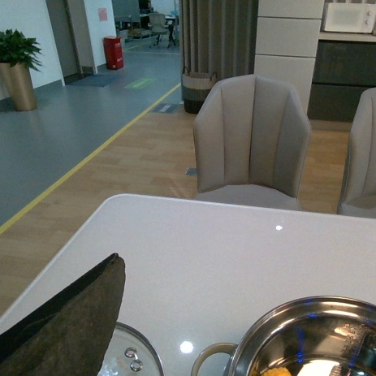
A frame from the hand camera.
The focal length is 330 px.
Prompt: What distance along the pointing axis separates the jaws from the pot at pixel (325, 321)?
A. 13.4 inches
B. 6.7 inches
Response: B

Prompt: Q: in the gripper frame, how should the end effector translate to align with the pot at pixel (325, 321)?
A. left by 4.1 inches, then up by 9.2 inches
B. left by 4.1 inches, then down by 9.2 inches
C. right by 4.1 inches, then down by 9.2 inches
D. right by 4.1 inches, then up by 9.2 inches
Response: C

